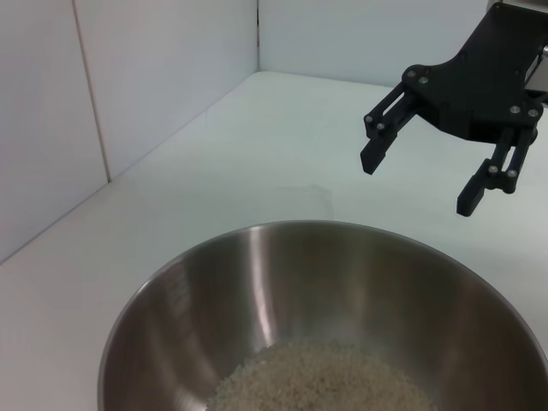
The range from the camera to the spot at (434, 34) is 0.748 m.
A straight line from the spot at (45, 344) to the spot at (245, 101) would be 0.473 m long.
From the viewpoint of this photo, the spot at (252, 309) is 0.359 m away.
